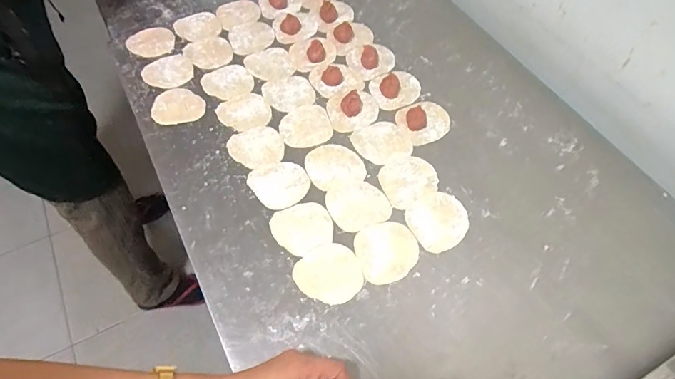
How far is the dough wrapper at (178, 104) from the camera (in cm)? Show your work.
Edges: (150, 112), (206, 102)
Real span ≈ 8.7 cm
Span in pixels = sqrt((206 - 150)^2 + (112 - 102)^2) = 57 px
Focal length ≈ 440 px
Depth = focal length * real span / span in pixels = 440 * 8.7 / 57 = 67.2 cm
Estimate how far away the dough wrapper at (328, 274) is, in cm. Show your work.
Edges: (291, 275), (363, 275)
Real span ≈ 8.7 cm
Span in pixels = 363 - 291 = 72 px
Depth = focal length * real span / span in pixels = 440 * 8.7 / 72 = 53.2 cm
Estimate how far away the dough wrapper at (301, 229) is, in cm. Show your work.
Edges: (275, 240), (329, 214)
Real span ≈ 7.7 cm
Span in pixels = sqrt((329 - 275)^2 + (240 - 214)^2) = 60 px
Depth = focal length * real span / span in pixels = 440 * 7.7 / 60 = 56.5 cm
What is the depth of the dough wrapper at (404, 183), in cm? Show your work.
Edges: (384, 193), (431, 164)
Real span ≈ 7.7 cm
Span in pixels = sqrt((431 - 384)^2 + (193 - 164)^2) = 55 px
Depth = focal length * real span / span in pixels = 440 * 7.7 / 55 = 61.6 cm
